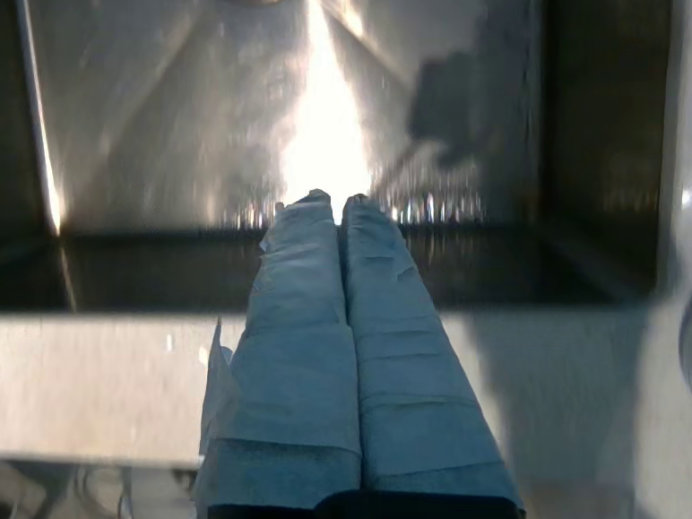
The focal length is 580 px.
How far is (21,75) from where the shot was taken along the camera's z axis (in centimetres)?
51.5

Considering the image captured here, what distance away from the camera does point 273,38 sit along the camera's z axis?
52.0 cm

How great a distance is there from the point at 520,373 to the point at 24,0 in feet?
1.747

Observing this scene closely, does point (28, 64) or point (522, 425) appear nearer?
point (522, 425)

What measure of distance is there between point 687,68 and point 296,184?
325 mm

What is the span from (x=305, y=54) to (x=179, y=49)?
0.387 ft

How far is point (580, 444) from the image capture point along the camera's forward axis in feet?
1.106

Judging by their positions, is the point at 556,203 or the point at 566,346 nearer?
the point at 566,346

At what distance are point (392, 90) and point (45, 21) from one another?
334 mm

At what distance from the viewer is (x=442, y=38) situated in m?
0.508

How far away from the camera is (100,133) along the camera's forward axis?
536 mm

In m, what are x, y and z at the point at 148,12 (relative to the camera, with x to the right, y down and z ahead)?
(-0.184, -0.229, 0.515)

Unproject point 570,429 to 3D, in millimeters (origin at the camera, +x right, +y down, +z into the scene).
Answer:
(122, 94, 336)

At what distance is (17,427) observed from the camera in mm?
366

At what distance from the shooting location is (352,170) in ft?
1.771

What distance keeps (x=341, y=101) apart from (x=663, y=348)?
12.86 inches

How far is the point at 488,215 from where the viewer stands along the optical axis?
1.750 ft

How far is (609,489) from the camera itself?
341 mm

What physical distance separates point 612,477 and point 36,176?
1.737 feet

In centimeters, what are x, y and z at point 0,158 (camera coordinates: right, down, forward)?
(-31.2, -9.2, 48.8)

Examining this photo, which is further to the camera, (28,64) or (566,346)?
(28,64)
